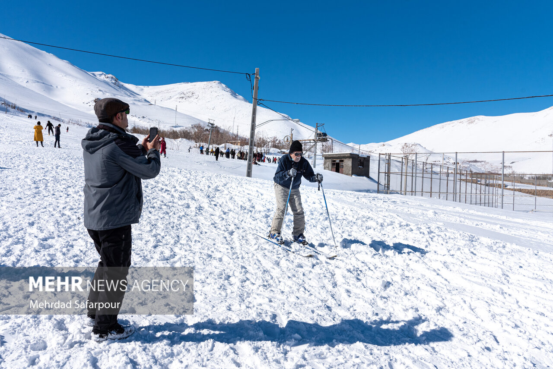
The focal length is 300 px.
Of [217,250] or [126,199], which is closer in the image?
[126,199]

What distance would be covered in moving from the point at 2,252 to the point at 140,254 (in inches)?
68.0

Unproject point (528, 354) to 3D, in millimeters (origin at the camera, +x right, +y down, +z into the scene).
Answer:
(2413, 1628, 2885)

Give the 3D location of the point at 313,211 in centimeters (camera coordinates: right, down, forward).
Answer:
(105, 76, 853)

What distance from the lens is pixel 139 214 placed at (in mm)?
2523

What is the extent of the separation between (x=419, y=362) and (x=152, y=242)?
4181 mm

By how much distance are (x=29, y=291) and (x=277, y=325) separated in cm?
267

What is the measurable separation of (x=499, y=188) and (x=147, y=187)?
3317 cm

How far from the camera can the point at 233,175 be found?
16.4 m

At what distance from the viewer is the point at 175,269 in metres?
4.26

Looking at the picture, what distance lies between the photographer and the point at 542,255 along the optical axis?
6.00 metres

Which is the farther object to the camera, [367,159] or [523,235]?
[367,159]

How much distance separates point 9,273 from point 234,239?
326 cm

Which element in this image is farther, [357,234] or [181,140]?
[181,140]

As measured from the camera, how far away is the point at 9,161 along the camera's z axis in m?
10.7

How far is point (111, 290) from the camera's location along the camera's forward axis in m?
2.39

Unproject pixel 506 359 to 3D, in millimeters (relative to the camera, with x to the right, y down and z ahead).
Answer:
(2143, 1631, 2797)

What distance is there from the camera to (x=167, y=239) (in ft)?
17.5

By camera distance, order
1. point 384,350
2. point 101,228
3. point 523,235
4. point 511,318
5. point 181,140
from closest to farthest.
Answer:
point 101,228 < point 384,350 < point 511,318 < point 523,235 < point 181,140

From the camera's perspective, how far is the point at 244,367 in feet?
7.84

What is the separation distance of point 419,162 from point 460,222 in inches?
837

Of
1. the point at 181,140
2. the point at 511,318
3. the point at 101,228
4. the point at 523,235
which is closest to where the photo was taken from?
the point at 101,228

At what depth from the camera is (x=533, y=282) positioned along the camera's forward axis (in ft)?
15.0
